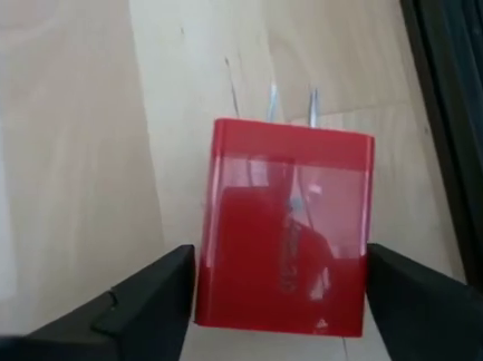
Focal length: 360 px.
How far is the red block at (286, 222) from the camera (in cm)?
9.4
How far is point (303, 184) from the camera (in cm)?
9.5
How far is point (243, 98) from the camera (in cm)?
12.6
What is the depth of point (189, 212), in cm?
12.0
